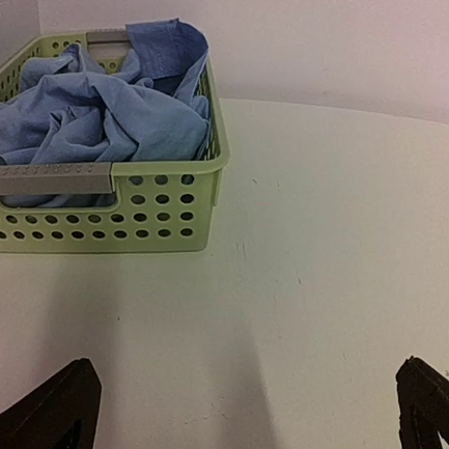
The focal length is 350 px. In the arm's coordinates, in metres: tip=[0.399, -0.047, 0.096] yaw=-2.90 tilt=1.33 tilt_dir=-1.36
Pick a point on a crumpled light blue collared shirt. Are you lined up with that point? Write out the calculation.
Crumpled light blue collared shirt: pixel (91, 107)
Where the gripper would land if lowered vertically: (222, 446)
Gap right in the image ≈ -0.103 m
Gap up in the image ≈ 0.166 m
Image right, in the arm's axes = (cos(yaw), sin(yaw)) = (cos(-2.90), sin(-2.90)) = (-0.971, -0.239)
Image up, in the arm's axes = (-sin(yaw), cos(yaw)) = (0.239, -0.971)
Move = gap right × image right + gap up × image up = -0.103 × (-0.971, -0.239) + 0.166 × (0.239, -0.971) = (0.140, -0.137) m
Target = tip + move = (0.399, -0.047) + (0.140, -0.137) = (0.539, -0.184) m
Length of the move = √(0.140² + (-0.137)²) = 0.196 m
Lined up (within 0.02 m)? 0.196 ≥ 0.02, so no
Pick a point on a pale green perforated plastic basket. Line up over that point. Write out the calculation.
Pale green perforated plastic basket: pixel (81, 233)
Where the gripper would land if lowered vertically: (222, 446)
Gap right in the image ≈ -0.101 m
Gap up in the image ≈ 0.117 m
Image right, in the arm's axes = (cos(yaw), sin(yaw)) = (cos(-2.90), sin(-2.90)) = (-0.971, -0.239)
Image up, in the arm's axes = (-sin(yaw), cos(yaw)) = (0.239, -0.971)
Move = gap right × image right + gap up × image up = -0.101 × (-0.971, -0.239) + 0.117 × (0.239, -0.971) = (0.126, -0.089) m
Target = tip + move = (0.399, -0.047) + (0.126, -0.089) = (0.525, -0.136) m
Length of the move = √(0.126² + (-0.089)²) = 0.154 m
Lined up already (within 0.02 m)? 0.154 ≥ 0.02, so no
